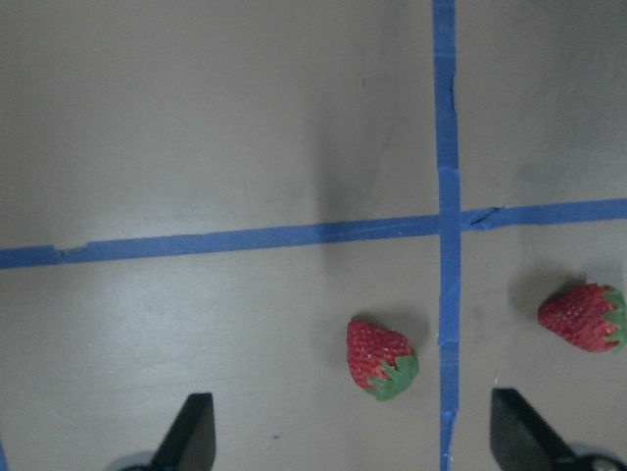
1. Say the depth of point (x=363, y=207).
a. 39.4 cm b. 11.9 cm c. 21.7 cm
c. 21.7 cm
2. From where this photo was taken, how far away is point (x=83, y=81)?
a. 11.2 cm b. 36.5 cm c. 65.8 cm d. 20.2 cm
d. 20.2 cm
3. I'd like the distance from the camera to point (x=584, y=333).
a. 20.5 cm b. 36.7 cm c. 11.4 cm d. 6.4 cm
a. 20.5 cm
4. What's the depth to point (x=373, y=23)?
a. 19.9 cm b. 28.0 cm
a. 19.9 cm
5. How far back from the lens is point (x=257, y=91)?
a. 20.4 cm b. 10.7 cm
a. 20.4 cm
